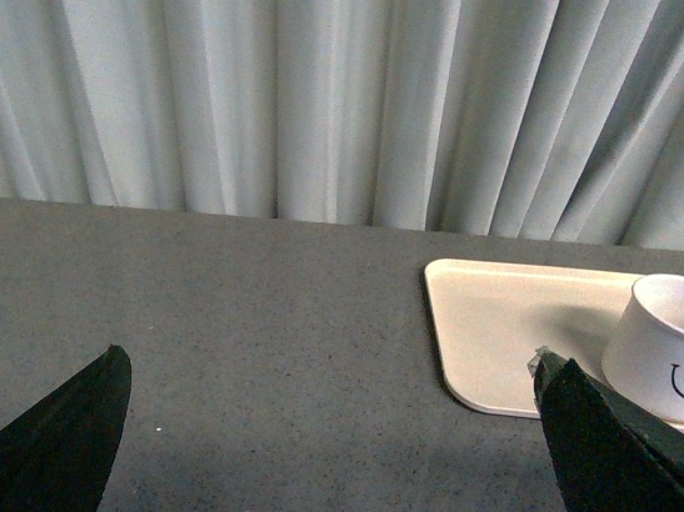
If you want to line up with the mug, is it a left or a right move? right
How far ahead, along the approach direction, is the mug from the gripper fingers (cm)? ~20.4cm
